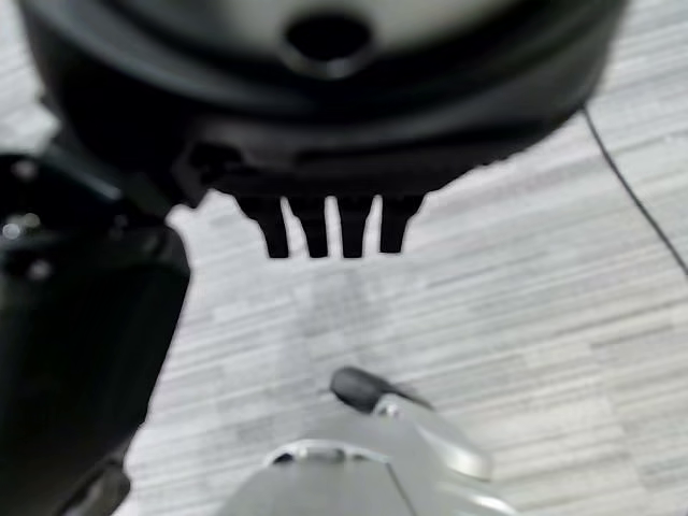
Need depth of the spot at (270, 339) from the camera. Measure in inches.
Around 24.9 in.

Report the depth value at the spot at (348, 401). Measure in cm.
Close to 55.7 cm.

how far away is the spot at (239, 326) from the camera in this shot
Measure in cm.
Maybe 65.0 cm.

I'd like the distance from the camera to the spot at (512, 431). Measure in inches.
Around 21.6 in.

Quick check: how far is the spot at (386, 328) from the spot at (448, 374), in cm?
The distance is about 13.3 cm.

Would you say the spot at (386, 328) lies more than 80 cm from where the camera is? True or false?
false

